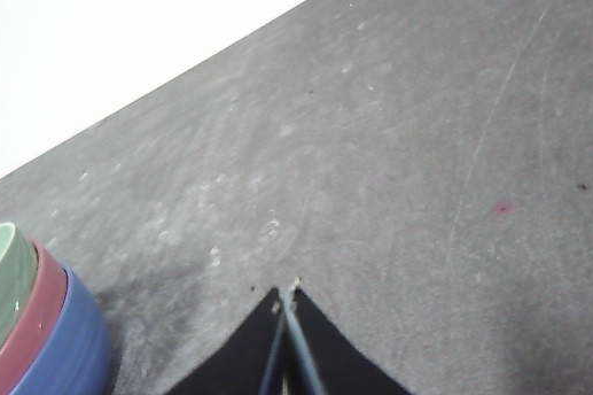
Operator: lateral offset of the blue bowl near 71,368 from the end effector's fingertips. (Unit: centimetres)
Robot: Something like 12.1 centimetres left.
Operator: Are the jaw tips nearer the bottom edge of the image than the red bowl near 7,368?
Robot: Nope.
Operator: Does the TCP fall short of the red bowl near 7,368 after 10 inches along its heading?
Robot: Nope
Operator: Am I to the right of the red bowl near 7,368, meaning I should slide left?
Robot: Yep
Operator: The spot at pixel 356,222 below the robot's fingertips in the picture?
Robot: Nope.
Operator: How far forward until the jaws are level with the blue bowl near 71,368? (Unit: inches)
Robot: 4.9 inches from the fingertips.
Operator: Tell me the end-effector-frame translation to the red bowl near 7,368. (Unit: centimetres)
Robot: Move the gripper 14.0 centimetres left, 10.1 centimetres down and 9.9 centimetres forward.
